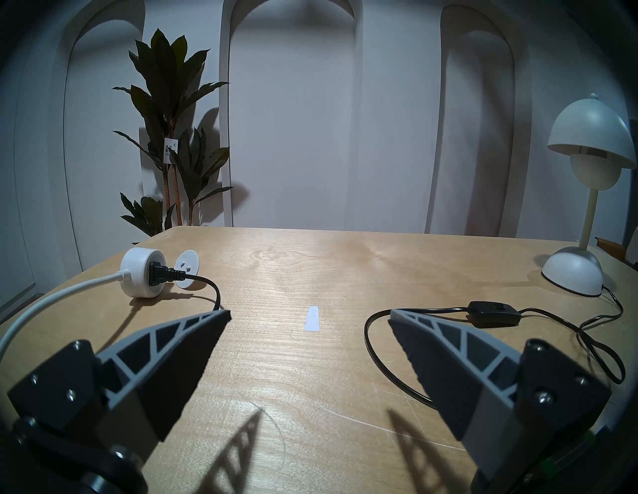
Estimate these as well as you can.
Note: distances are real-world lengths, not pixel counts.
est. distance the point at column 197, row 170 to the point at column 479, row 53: 6.8 ft
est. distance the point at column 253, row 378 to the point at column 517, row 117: 7.7 ft
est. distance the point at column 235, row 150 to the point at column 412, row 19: 4.4 ft
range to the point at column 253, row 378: 0.6 ft
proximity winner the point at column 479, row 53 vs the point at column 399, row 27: the point at column 399, row 27
